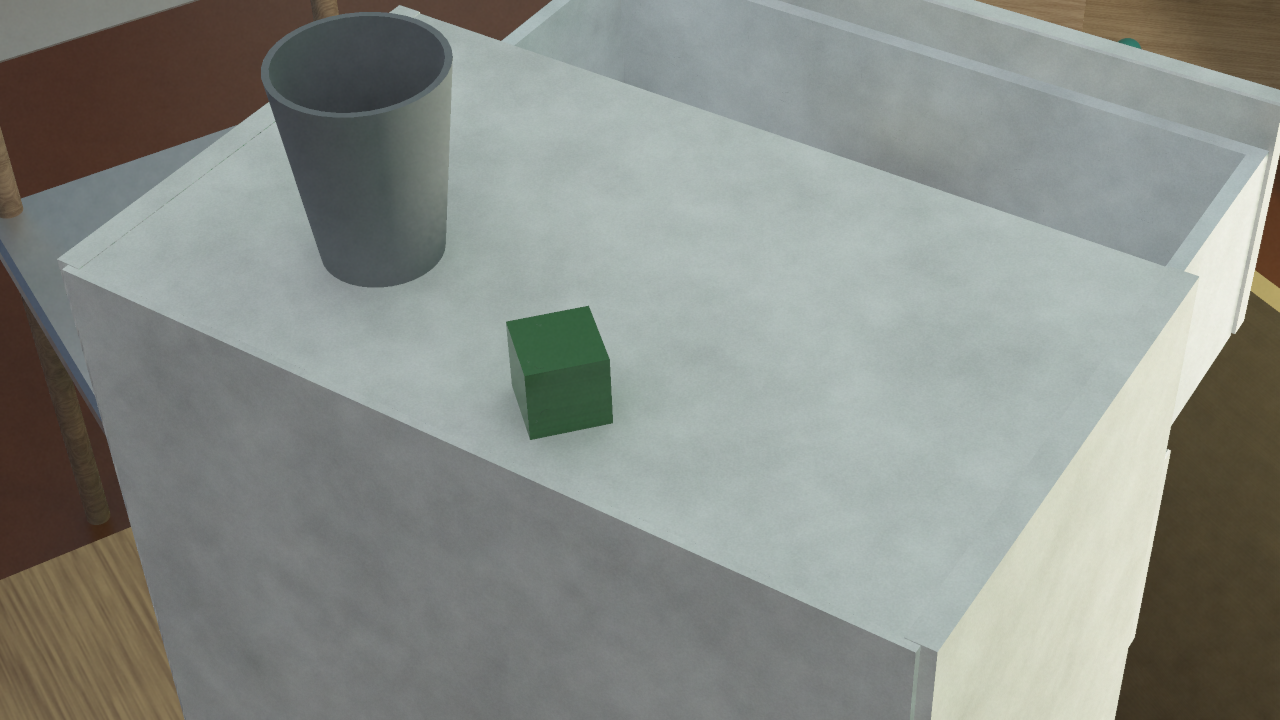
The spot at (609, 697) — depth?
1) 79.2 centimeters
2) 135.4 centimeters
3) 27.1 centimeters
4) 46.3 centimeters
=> 1
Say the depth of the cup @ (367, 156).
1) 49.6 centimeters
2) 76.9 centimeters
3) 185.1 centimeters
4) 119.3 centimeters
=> 2
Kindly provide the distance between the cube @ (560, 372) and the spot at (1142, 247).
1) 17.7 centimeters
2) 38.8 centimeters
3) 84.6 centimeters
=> 2
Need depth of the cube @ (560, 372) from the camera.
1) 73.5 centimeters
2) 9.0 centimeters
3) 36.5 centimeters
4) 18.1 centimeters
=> 1
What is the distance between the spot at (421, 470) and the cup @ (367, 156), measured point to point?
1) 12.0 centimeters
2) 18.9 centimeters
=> 1
